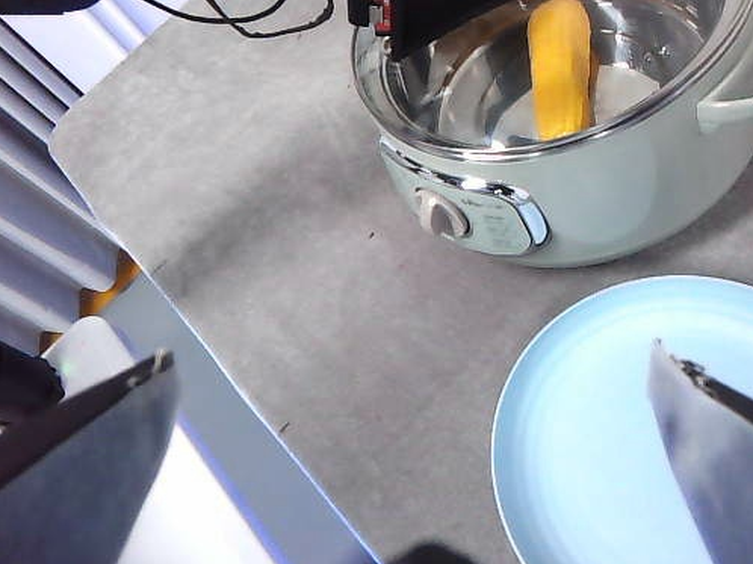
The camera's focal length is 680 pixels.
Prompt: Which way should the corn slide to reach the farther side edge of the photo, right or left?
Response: Left

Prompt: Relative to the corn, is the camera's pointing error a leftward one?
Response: Yes

